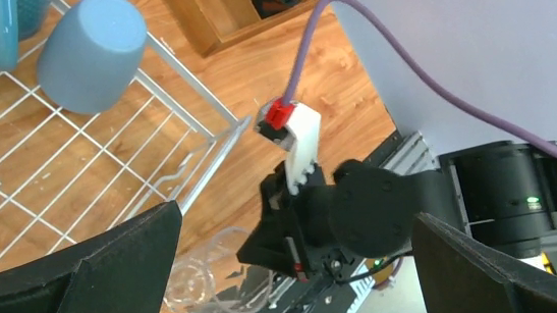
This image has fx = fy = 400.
the rack near (55, 175) left or right of hand: Left
depth of the rack near (55, 175): 390mm
